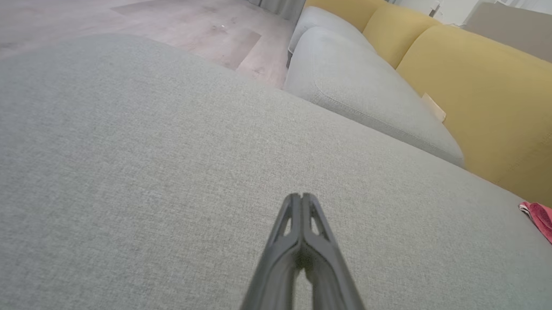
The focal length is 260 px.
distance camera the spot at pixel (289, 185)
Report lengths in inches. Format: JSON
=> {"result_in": 10.2}
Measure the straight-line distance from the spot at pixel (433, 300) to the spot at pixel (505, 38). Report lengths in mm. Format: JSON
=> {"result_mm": 1645}
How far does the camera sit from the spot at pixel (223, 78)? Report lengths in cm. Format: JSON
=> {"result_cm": 41.3}
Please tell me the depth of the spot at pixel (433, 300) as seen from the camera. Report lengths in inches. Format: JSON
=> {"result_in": 8.4}
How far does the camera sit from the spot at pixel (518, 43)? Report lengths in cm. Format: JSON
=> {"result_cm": 116.5}
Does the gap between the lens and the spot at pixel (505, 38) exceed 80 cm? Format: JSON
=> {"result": true}
